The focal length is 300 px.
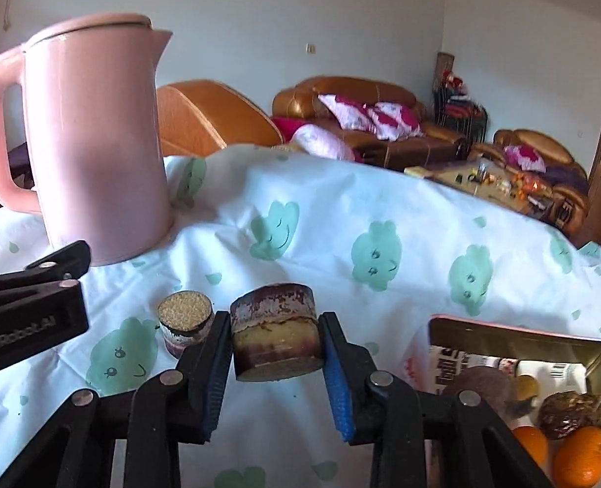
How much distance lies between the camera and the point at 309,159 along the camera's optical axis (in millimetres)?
312

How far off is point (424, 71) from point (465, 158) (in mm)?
1444

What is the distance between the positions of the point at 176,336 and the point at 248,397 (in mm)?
54

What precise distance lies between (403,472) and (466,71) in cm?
487.0

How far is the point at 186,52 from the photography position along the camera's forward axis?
5.899 ft

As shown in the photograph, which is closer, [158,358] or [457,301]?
[158,358]

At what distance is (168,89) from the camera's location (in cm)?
111.2

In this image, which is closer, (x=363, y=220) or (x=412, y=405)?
(x=412, y=405)

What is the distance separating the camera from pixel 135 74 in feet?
0.616

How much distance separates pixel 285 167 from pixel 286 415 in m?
0.231

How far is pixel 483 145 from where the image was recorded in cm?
297.2

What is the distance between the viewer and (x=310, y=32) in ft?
7.594

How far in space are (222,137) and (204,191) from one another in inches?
30.87

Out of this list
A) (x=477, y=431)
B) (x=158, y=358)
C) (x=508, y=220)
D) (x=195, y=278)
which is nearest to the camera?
(x=477, y=431)

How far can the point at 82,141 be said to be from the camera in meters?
0.179

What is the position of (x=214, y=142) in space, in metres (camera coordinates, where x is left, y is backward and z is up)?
(0.303, -1.006, 0.364)

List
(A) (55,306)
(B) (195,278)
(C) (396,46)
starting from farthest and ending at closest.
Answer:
1. (C) (396,46)
2. (B) (195,278)
3. (A) (55,306)

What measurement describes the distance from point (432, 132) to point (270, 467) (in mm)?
3570

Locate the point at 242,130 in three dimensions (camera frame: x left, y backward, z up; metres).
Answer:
(0.208, -1.040, 0.419)

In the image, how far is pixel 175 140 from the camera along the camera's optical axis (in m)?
1.202

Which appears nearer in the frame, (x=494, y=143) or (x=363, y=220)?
(x=363, y=220)

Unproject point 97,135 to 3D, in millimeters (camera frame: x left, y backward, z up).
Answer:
(156, -185, 85)

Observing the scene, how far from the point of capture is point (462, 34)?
3.181 metres
